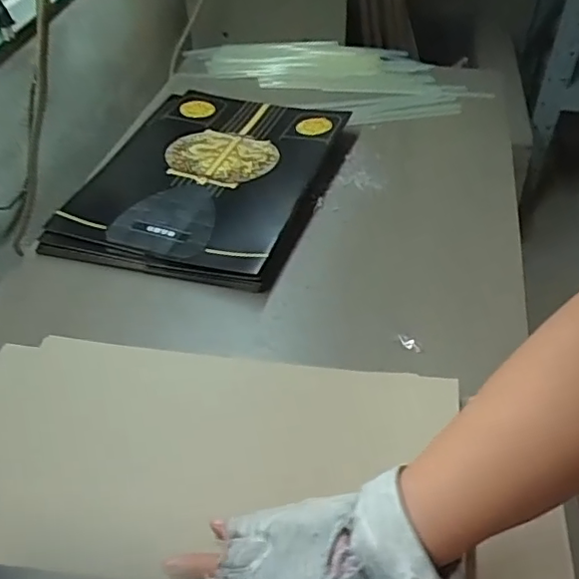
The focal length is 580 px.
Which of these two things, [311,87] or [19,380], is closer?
[19,380]

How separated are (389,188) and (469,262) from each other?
0.157 meters

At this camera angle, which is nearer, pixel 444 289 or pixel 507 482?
pixel 507 482

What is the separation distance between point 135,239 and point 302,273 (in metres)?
0.203

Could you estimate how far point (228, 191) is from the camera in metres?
0.783

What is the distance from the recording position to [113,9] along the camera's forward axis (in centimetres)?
109.2

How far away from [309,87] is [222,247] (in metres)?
0.500

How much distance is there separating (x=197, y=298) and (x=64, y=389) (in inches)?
7.32

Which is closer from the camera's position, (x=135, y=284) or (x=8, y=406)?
(x=8, y=406)

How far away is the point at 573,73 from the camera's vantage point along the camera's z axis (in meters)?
1.678

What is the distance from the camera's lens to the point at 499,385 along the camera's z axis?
13.26 inches

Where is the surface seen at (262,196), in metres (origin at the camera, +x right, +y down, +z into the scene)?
(-0.035, -0.123, 0.781)

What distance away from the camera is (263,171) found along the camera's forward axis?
804 mm

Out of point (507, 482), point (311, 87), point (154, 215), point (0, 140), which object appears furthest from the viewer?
point (311, 87)

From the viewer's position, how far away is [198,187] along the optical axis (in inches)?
31.01

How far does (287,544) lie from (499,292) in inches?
18.46

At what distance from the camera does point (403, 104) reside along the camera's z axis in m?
1.001

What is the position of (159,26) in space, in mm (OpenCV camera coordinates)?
(-258, -526, 1203)

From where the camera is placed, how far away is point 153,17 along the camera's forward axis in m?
1.176

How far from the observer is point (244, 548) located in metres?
0.390

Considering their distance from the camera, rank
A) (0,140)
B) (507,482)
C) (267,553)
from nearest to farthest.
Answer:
1. (507,482)
2. (267,553)
3. (0,140)

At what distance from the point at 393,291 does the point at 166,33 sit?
83.1cm

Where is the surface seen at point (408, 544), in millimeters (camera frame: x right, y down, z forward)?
(70, 151, 330)
